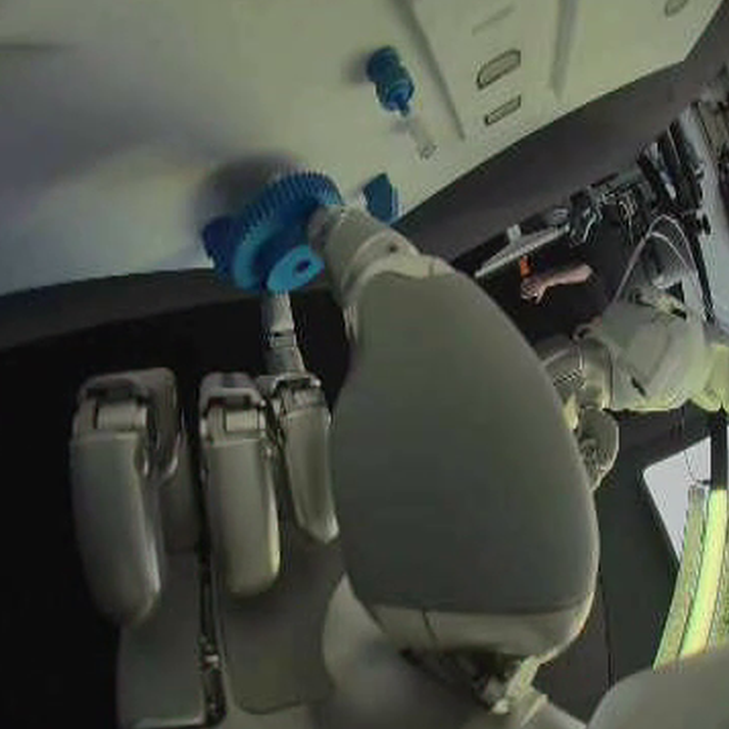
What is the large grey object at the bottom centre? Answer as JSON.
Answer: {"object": "robot hand"}
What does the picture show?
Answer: A robot hand is holding a blue gear next to a pale work surface with other small blue parts on it.
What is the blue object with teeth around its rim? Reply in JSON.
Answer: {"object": "gear"}
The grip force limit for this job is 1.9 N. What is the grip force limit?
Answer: The grip force limit is 1.9 N.
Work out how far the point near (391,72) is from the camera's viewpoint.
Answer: 7.6 centimetres
